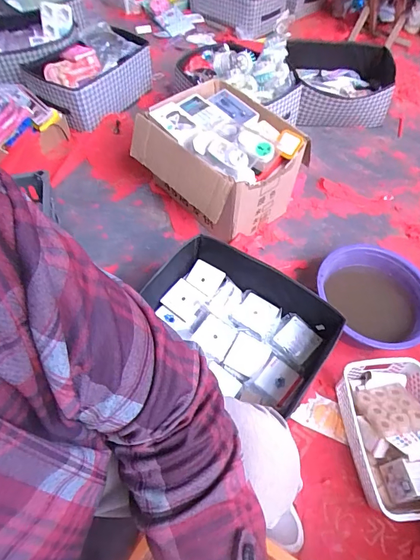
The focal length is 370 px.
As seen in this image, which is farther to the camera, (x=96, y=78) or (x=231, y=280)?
(x=96, y=78)

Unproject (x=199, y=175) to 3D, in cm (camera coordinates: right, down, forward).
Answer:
(-2.7, -26.9, 96.2)

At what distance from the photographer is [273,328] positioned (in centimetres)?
92.2

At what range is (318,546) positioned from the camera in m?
0.718

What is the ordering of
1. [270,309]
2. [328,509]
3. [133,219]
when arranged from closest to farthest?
[328,509] → [270,309] → [133,219]

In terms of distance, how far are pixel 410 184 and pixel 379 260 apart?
0.509 m

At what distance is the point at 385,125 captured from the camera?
1483mm

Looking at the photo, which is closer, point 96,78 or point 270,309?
point 270,309

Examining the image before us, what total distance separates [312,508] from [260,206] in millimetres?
737

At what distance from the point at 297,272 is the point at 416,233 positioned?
1.397 feet

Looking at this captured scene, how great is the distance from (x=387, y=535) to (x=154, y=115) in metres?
1.128

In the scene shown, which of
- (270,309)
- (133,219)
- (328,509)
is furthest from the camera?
(133,219)

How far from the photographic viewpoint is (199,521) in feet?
0.961

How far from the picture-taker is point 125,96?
155.4 centimetres

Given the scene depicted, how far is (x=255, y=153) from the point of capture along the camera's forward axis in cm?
94.1

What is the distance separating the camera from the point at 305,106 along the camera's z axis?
1.406 m

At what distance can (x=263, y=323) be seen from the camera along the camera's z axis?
914mm

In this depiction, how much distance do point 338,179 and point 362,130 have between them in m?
0.340

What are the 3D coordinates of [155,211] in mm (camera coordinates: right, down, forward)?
(-181, -226, 1226)

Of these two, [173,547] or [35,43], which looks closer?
[173,547]

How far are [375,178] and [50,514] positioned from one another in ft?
4.651

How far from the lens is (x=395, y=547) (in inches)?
28.45

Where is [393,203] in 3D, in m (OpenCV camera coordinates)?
(0.625, -0.261, 1.267)
